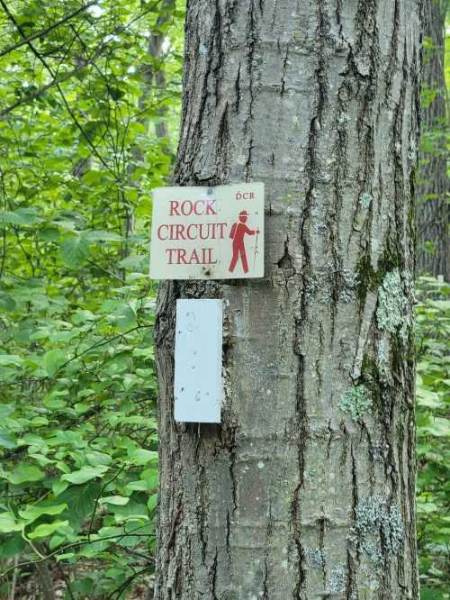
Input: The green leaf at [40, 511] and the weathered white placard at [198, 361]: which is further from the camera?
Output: the green leaf
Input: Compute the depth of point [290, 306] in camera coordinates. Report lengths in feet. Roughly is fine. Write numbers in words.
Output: four feet
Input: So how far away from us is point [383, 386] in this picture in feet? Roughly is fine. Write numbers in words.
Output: four feet
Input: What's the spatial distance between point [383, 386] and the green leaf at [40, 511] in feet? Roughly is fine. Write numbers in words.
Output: two feet
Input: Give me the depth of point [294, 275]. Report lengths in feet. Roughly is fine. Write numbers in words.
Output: four feet
